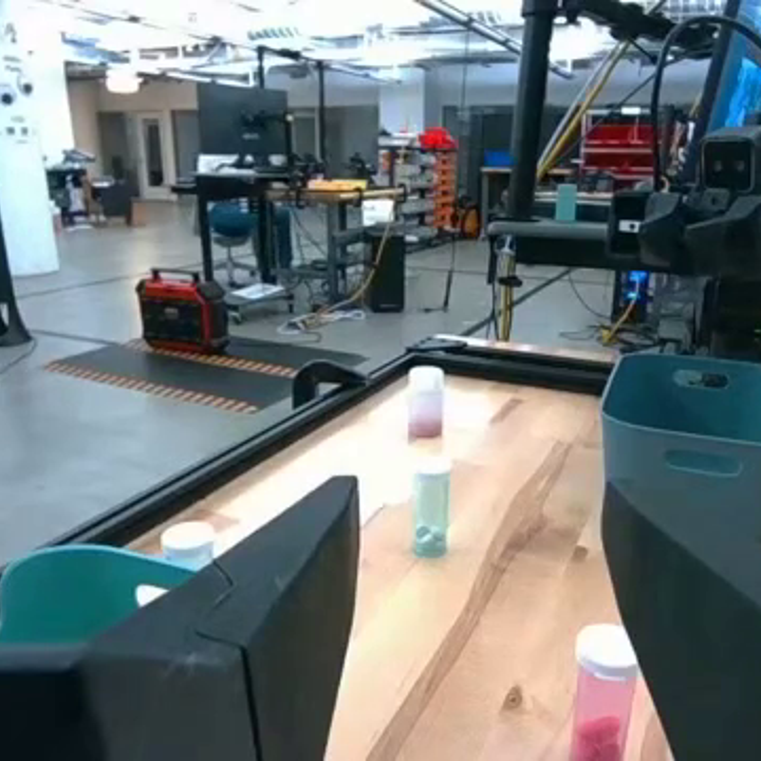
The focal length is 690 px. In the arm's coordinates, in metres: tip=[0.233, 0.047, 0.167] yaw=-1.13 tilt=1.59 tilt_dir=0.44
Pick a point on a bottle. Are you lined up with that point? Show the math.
Bottle: pixel (607, 662)
Spot straight below the gripper: below the picture
Gap right in the picture: about 0.068 m
Gap up in the picture: about 0.137 m
Picture right, in the arm's axes = (cos(yaw), sin(yaw)) = (cos(-1.13), sin(-1.13)) = (0.427, -0.904)
Picture up, in the arm's axes = (-sin(yaw), cos(yaw)) = (0.904, 0.427)
Move = gap right * picture right + gap up * picture up = 0.068 * (0.427, -0.904) + 0.137 * (0.904, 0.427) = (0.153, -0.003) m
Goal = tip + move = (0.233, 0.047) + (0.153, -0.003) = (0.386, 0.044) m
Length of the move = sqrt(0.153^2 + (-0.003)^2) = 0.153 m
Lined up (within 0.02 m)? 0.153 >= 0.02, so no
